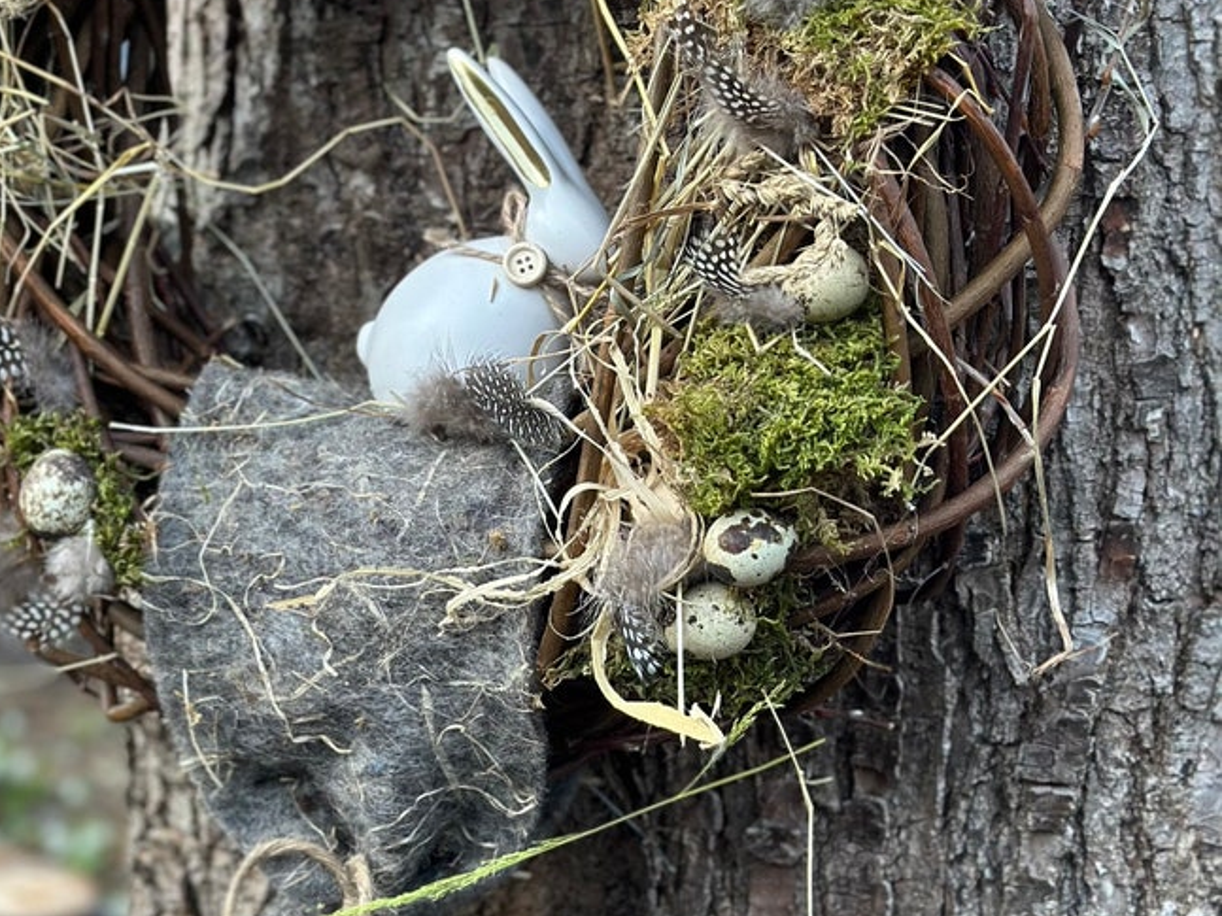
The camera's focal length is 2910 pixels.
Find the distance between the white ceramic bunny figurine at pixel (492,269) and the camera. Approx. 98 cm
